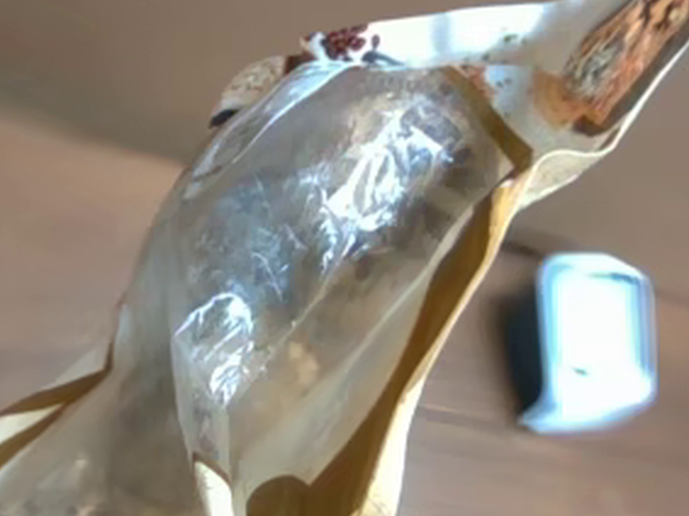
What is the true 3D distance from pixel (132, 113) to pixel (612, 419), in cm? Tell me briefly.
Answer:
distance from pixel (132, 113) to pixel (612, 419) is roughly 47.0 cm
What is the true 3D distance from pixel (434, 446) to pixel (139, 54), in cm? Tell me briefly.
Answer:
distance from pixel (434, 446) to pixel (139, 54) is roughly 35.9 cm
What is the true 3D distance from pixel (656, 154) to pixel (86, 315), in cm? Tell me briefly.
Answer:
distance from pixel (656, 154) to pixel (86, 315) is roughly 44.0 cm
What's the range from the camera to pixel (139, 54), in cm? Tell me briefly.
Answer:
The z-distance from the camera to pixel (139, 54) is 54.7 cm.
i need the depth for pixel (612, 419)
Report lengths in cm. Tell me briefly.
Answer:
Pixel (612, 419) sits 68.7 cm from the camera.
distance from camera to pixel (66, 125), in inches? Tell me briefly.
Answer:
Pixel (66, 125) appears at a camera distance of 23.4 in.
